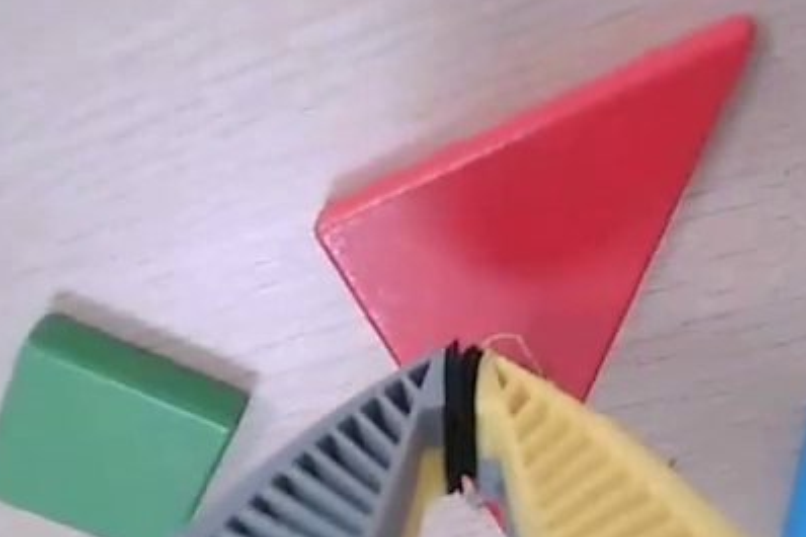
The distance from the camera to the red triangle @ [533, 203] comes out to 13.4 cm.
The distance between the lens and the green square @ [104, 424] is 15.0 cm.
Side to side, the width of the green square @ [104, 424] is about 3.4 cm.
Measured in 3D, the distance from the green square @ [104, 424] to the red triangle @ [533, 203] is 7.9 cm.
